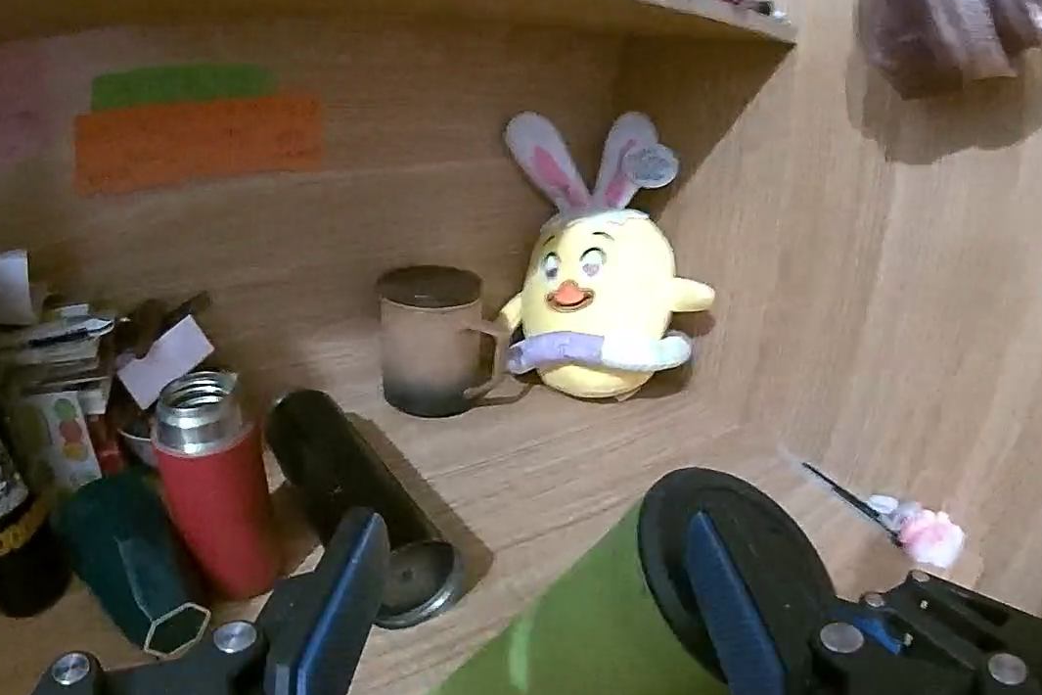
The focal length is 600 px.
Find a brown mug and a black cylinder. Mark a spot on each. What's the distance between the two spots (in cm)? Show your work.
Brown mug: at (433, 356), depth ≈ 49.4 cm
Black cylinder: at (355, 488), depth ≈ 33.1 cm
Difference across the image ≈ 8.1 cm
Depth difference = 49.4 - 33.1 = 16.3 cm
Distance = sqrt(difference across the image^2 + depth difference^2) = sqrt(8.1^2 + 16.3^2) = 18.2 cm
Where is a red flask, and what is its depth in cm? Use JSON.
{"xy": [213, 488], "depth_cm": 27.0}
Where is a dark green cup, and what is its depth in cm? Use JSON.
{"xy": [135, 567], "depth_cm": 24.4}
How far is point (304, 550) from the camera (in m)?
0.353
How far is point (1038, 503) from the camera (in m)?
0.323
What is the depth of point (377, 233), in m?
0.515
